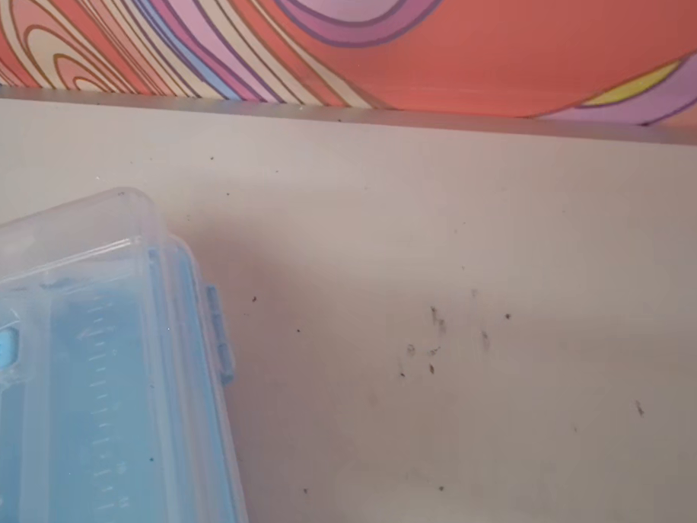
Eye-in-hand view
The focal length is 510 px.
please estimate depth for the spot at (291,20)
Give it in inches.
~16.4 inches
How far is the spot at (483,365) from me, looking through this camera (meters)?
~0.314 meters
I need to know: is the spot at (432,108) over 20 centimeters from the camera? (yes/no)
Yes
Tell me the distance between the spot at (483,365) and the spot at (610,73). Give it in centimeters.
~22.7 centimeters
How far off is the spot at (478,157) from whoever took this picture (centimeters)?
~40.3 centimeters
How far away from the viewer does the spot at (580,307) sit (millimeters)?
~336 millimeters
